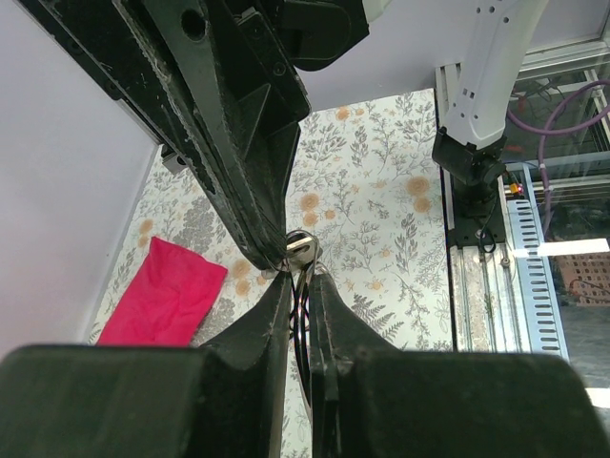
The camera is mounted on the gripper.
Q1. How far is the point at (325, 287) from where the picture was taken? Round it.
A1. It's 12 cm away.

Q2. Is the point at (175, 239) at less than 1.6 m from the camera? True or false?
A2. True.

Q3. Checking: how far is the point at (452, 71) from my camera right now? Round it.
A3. Looks like 74 cm.

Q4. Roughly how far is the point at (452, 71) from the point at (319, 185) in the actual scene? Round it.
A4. About 36 cm, straight-line.

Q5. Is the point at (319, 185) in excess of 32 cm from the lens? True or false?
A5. True.

